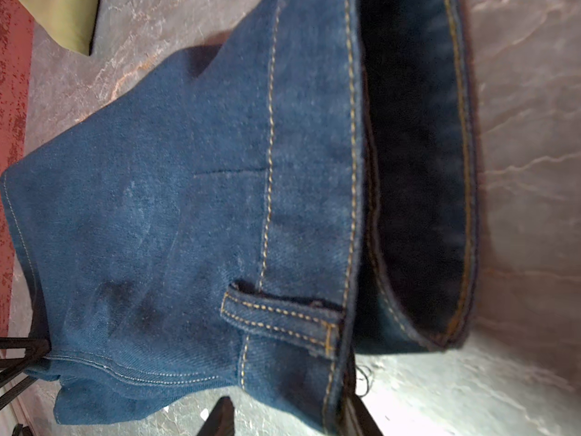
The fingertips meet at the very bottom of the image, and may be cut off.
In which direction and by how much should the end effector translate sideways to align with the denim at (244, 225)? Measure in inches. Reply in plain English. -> I need to move sideways to line up with the denim at (244, 225), and the move is 0.7 inches to the left.
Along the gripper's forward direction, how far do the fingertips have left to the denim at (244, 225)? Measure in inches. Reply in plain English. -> Ignoring sideways offset, the denim at (244, 225) is ahead of the fingertips along the tool axis by 2.4 inches.
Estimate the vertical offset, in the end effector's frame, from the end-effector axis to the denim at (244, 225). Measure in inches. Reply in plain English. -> Seen from the wrist camera, the denim at (244, 225) sits off the gripper axis vertically, at 1.3 inches up.
